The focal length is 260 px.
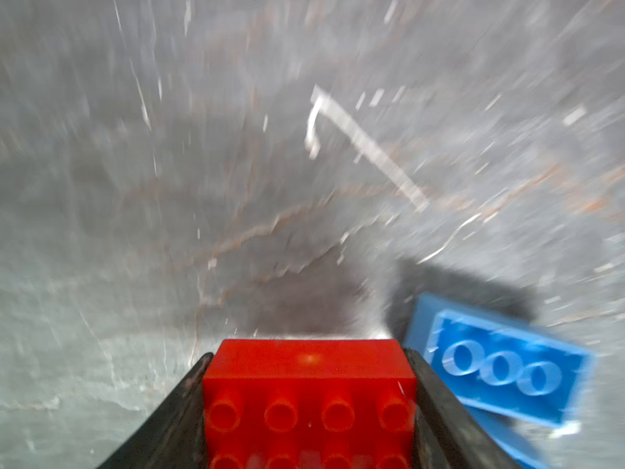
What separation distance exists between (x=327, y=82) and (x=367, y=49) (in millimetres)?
22

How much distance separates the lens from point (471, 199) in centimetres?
12.0

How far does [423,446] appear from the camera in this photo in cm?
7.7

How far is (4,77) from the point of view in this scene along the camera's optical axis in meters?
0.113

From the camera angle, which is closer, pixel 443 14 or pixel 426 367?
pixel 426 367

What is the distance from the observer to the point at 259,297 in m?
0.126

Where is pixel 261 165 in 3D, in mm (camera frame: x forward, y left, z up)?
(118, 23, 30)

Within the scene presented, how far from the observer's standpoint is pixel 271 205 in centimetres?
12.1

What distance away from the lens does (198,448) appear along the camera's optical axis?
7.9 centimetres

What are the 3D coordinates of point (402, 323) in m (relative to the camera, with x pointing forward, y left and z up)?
(0.128, -0.043, -0.040)

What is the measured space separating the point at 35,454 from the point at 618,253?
30.0 centimetres

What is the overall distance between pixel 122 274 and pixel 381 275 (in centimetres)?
12.2

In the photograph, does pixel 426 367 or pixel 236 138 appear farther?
pixel 236 138

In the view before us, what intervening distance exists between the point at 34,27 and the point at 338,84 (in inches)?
5.35

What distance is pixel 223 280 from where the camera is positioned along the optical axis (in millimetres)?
125

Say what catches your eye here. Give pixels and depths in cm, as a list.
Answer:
- red studded plastic brick [309, 390]: 7.4 cm

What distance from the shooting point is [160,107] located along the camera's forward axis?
115 millimetres
